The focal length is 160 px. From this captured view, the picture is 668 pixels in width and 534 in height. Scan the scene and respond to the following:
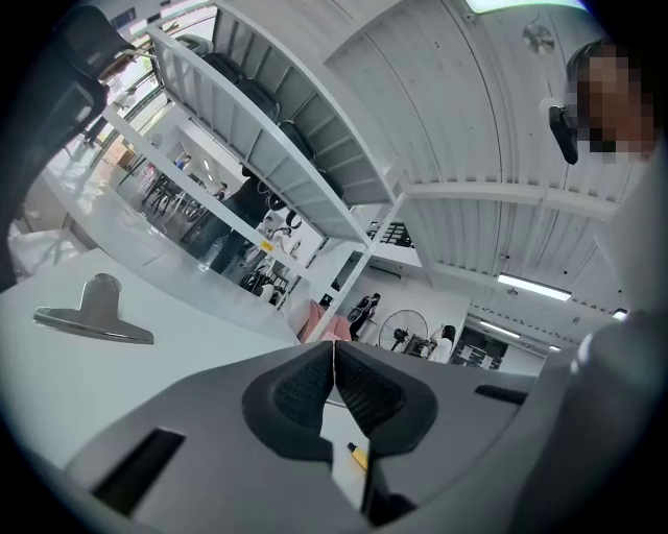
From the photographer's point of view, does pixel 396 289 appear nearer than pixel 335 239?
No

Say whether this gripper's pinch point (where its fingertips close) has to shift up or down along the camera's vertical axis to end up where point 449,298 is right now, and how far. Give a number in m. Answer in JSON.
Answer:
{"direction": "down", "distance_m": 0.916}

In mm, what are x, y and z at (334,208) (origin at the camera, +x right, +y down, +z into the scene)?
(1, -354, 940)

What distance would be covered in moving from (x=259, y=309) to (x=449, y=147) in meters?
2.601

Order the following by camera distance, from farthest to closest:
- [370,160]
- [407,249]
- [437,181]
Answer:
[407,249] → [437,181] → [370,160]

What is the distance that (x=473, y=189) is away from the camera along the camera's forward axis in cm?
143.8

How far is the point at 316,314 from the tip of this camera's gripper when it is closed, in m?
1.482

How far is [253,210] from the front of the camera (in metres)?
1.324

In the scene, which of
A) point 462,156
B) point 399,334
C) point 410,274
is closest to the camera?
point 462,156

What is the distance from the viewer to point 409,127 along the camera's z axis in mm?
1438

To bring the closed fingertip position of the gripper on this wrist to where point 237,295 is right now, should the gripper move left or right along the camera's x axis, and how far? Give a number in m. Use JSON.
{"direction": "left", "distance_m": 0.738}

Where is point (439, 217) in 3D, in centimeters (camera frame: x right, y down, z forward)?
(181.5, -83.1, 237.9)

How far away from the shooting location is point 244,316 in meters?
0.837

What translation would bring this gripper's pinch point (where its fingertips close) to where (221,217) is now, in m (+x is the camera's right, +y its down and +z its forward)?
(-0.480, -0.256, 0.461)

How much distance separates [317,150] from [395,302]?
483.6cm

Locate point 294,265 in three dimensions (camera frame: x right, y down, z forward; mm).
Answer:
(-208, -1, 819)

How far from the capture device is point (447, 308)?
3.897 m

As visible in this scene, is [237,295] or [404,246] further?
[404,246]

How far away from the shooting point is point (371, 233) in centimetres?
610.9

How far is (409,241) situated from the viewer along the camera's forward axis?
15.894 ft

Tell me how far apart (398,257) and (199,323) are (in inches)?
185.86

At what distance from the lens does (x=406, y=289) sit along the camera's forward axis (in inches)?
194.14

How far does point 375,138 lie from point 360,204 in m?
1.009

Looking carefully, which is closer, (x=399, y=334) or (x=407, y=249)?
(x=399, y=334)

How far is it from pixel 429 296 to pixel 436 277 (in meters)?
0.759

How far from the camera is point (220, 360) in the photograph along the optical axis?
251 millimetres

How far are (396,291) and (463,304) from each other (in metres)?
2.133
